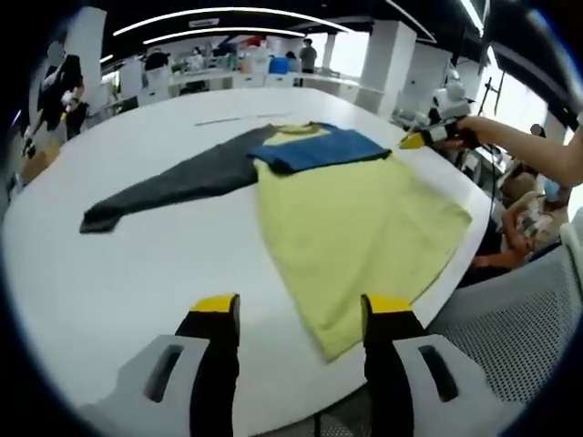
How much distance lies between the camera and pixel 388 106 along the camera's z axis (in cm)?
347.9

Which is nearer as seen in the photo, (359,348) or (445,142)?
(359,348)

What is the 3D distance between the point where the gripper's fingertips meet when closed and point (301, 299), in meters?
0.038

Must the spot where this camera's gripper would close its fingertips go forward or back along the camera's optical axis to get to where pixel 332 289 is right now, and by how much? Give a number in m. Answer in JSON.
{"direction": "forward", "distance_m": 0.041}

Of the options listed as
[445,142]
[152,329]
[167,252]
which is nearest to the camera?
[152,329]

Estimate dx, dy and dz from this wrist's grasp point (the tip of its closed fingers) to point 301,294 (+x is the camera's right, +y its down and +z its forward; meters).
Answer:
(0.004, 0.019, 0.034)

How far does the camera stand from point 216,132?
0.383 m

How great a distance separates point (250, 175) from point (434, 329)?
302 millimetres

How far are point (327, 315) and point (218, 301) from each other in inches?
3.74

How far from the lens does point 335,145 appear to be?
38.3 cm

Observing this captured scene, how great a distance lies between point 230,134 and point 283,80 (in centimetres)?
231.8

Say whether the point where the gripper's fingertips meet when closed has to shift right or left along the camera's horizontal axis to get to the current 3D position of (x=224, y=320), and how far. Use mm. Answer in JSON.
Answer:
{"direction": "left", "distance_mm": 33}

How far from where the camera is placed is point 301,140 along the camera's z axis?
37.4 centimetres

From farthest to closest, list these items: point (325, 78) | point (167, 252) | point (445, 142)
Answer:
point (325, 78), point (445, 142), point (167, 252)

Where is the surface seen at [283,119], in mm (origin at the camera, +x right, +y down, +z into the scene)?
(-44, -260, 488)

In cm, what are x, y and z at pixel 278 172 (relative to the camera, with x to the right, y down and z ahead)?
(-3.2, -6.1, 27.9)

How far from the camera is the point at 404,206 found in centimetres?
27.3

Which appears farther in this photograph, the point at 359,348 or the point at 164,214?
the point at 164,214

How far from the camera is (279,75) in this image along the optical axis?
2.018 m

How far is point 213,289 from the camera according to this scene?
149 millimetres

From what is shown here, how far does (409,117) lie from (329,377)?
145.26 inches

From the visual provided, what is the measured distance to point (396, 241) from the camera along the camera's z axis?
218 millimetres

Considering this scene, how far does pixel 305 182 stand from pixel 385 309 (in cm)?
21.7

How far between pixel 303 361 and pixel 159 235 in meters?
0.193

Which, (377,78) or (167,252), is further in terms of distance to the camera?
(377,78)

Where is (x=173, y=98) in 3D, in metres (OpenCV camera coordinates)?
(-0.644, -0.588, 0.699)

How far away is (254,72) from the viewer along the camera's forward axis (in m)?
1.921
